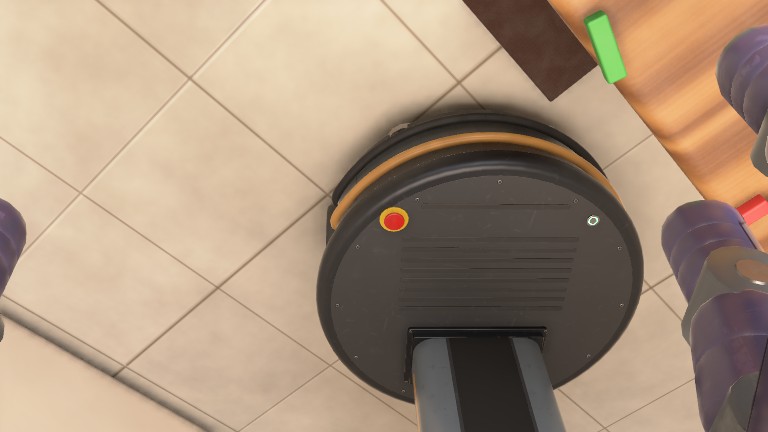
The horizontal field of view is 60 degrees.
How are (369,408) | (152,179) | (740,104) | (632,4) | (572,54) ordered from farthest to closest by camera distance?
(369,408) → (152,179) → (572,54) → (632,4) → (740,104)

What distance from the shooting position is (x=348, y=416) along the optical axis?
68.90 inches

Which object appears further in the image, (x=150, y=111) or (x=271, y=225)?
(x=271, y=225)

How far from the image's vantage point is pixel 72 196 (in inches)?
53.00

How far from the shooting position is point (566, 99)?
1271 mm

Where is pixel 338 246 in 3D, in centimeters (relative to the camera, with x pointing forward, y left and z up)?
(112.4, 7.7, -5.1)

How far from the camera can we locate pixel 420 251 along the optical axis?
3.708ft

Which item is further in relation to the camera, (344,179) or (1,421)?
(1,421)

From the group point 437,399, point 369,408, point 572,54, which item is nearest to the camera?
point 437,399

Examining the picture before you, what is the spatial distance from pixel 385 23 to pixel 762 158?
1104 mm

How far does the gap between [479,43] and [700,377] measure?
1.134 meters

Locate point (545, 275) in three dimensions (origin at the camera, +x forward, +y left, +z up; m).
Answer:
(1.172, -0.283, -0.104)

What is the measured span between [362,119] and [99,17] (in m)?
0.492

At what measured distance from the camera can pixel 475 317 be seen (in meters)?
1.221

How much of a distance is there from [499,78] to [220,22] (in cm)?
51.2

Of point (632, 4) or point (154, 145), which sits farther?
point (154, 145)

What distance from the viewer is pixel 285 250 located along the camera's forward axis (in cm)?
144.2

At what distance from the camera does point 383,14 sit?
3.828 feet

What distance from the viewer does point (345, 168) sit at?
52.57 inches

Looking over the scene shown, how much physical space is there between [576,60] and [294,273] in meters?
0.734

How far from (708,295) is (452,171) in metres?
0.915

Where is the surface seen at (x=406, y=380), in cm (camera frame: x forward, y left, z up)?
(129.6, -4.4, -31.9)

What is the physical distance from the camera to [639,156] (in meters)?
1.347
